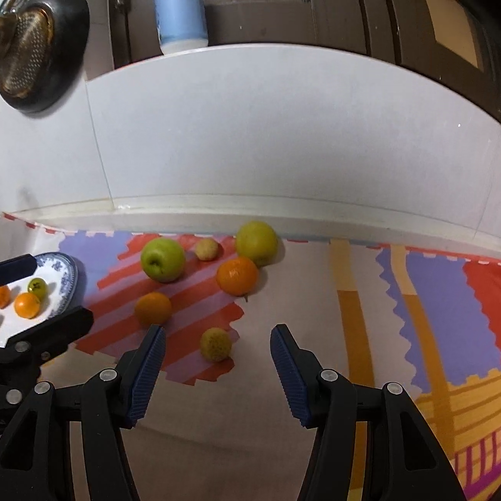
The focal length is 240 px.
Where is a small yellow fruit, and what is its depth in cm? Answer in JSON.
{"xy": [216, 344], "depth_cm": 17.4}
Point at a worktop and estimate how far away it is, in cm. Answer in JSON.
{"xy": [238, 416], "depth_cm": 14.5}
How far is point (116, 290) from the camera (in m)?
0.257
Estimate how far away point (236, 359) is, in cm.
18.4
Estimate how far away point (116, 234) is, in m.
0.339
